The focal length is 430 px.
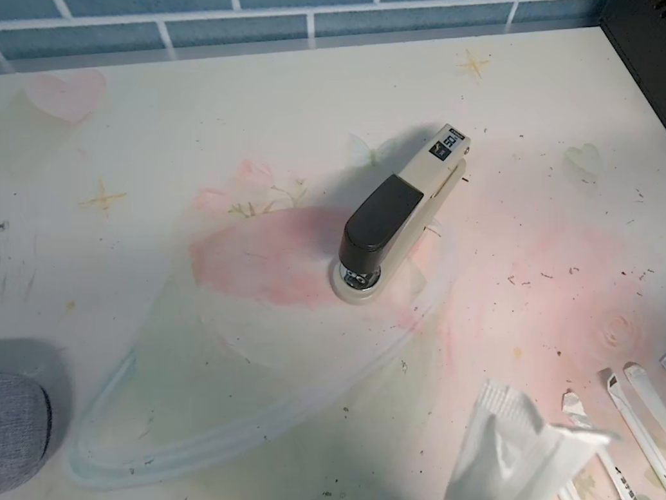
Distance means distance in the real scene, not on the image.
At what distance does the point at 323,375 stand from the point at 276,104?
0.214 metres

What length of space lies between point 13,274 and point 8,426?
0.103 meters

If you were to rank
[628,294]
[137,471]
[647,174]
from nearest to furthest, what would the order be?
1. [137,471]
2. [628,294]
3. [647,174]

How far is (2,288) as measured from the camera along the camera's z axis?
0.315 meters

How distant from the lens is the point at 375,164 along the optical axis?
14.17 inches

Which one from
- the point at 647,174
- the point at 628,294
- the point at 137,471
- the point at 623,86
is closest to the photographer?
the point at 137,471

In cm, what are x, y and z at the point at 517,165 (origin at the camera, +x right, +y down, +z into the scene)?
(16.2, -6.9, 36.3)

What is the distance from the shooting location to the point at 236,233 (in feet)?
1.088

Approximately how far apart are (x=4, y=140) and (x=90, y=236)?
9.5 centimetres

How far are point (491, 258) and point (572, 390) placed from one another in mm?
110

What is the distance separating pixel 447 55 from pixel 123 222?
304mm

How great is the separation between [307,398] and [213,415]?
5.5 centimetres

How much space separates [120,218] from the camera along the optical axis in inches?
13.29

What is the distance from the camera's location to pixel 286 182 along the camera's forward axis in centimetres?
35.1

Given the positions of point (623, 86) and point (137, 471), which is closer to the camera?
point (137, 471)

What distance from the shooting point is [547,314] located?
0.984 ft

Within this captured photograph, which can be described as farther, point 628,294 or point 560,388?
point 628,294

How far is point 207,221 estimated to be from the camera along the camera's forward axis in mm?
336

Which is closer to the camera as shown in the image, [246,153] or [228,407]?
[228,407]

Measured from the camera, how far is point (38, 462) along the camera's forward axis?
0.253 metres

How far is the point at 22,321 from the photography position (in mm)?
305

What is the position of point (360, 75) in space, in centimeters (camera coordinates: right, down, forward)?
(2.9, -14.2, 40.2)

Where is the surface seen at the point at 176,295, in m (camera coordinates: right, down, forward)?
(-0.097, 0.030, 0.311)
